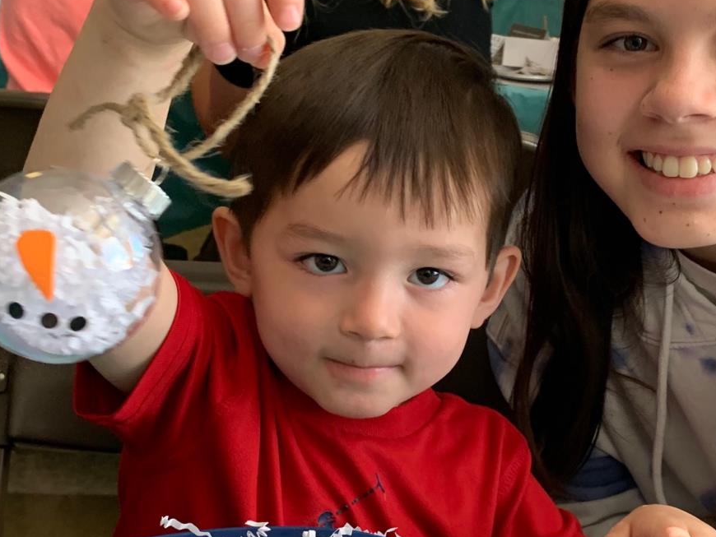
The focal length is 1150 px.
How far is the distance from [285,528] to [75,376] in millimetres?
339

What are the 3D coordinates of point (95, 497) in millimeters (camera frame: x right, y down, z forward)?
(-534, 471, 2421)

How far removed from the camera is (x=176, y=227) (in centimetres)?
281

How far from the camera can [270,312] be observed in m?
0.97

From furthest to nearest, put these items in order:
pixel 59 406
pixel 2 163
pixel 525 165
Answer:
pixel 2 163
pixel 525 165
pixel 59 406

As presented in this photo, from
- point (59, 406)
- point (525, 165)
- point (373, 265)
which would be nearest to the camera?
point (373, 265)

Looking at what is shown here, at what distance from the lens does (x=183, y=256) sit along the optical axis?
3.04 metres

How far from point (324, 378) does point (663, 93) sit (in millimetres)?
375

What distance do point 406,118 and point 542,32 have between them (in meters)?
2.39

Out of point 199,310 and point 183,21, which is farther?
point 199,310

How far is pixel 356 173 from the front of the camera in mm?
942

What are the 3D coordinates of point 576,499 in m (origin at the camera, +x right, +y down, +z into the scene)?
(0.24, 0.26, 1.24)

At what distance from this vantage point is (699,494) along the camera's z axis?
3.89 ft

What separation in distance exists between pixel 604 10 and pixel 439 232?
26 cm

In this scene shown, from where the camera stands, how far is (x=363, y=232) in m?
0.93

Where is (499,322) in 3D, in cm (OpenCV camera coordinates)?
(16, 6, 126)

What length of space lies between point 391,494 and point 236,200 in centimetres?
34

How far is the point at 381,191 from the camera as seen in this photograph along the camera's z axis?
3.08 ft

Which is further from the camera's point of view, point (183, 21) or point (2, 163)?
point (2, 163)

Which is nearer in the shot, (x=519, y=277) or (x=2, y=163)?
(x=519, y=277)

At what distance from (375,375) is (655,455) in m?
0.39

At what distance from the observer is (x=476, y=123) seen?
3.31 ft

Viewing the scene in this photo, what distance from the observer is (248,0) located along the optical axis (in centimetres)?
69
